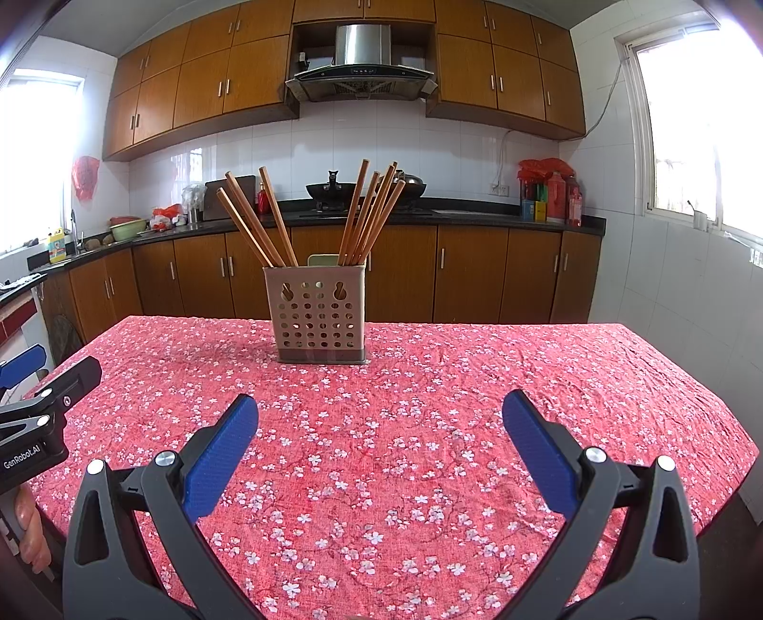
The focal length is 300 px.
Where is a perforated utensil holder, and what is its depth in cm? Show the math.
Location: (316, 304)
Edges: (271, 315), (364, 314)
Size in pixels = sqrt((364 - 271)**2 + (315 - 314)**2) = 93 px
Real size ~ 12.6 cm
Distance from the camera = focal length * real size / size in pixels = 300 * 12.6 / 93 = 40.6 cm
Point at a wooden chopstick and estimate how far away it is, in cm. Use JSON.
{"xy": [239, 197], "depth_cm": 27.4}
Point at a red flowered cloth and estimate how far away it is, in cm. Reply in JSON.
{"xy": [382, 491], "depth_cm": 21.4}
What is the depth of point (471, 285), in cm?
156.5
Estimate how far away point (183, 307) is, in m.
1.511
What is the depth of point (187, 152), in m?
1.669
